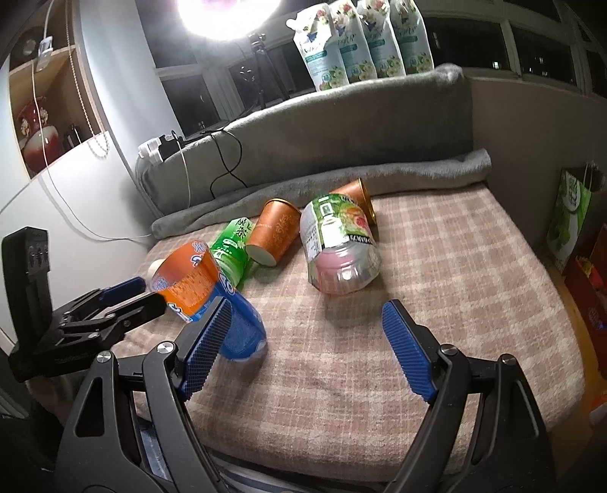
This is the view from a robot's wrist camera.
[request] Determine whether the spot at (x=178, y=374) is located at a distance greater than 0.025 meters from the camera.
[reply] yep
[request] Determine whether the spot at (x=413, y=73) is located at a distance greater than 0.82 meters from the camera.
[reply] nope
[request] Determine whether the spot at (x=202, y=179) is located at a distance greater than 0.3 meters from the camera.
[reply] yep
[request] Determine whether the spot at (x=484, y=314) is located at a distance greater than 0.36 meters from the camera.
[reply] nope
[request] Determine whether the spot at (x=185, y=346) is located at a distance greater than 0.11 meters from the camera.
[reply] nope
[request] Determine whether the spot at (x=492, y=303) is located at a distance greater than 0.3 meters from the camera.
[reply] nope
